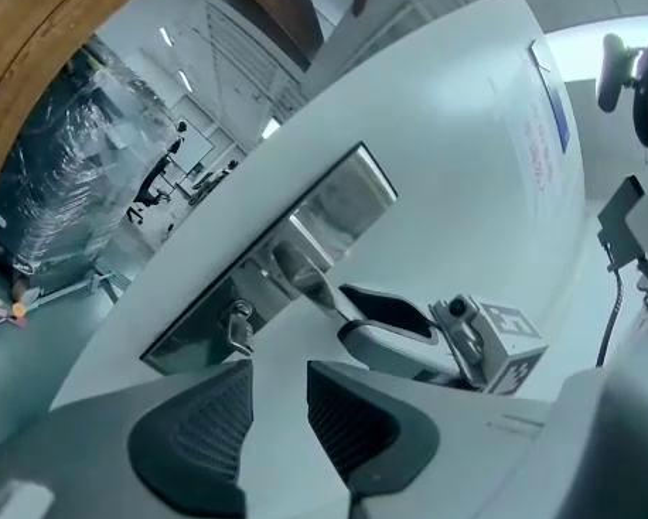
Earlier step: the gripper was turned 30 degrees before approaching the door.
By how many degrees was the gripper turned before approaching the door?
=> The gripper was turned 30 degrees.
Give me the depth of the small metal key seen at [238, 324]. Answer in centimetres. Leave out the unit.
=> 18.7
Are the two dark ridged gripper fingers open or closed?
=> The gripper fingers are open, with a gap between them.
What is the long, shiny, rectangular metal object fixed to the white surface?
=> It is a metal lock plate on a door.
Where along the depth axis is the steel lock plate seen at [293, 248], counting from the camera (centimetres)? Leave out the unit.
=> 19.3
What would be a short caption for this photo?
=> Gripper facing a door lock
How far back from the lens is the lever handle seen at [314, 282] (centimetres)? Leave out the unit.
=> 16.6
